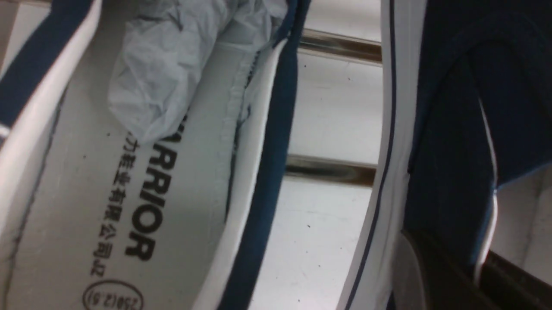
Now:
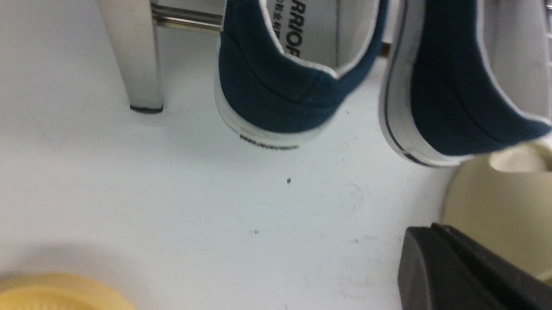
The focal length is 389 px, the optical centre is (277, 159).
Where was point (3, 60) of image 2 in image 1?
out of view
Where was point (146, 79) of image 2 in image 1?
out of view
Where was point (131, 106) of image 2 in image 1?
out of view
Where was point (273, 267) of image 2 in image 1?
out of view
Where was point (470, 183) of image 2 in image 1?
out of view
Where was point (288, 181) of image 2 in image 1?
out of view
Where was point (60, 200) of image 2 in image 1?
out of view
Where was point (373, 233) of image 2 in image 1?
out of view
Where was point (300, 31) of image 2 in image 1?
[167, 172]
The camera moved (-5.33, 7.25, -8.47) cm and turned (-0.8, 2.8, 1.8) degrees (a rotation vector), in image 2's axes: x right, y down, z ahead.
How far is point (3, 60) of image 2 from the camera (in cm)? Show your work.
Match in image 1: out of view, so can't triangulate
Estimated depth ≈ 25.6 cm
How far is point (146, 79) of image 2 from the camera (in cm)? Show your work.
Match in image 1: out of view, so can't triangulate
Estimated depth ≈ 21.8 cm
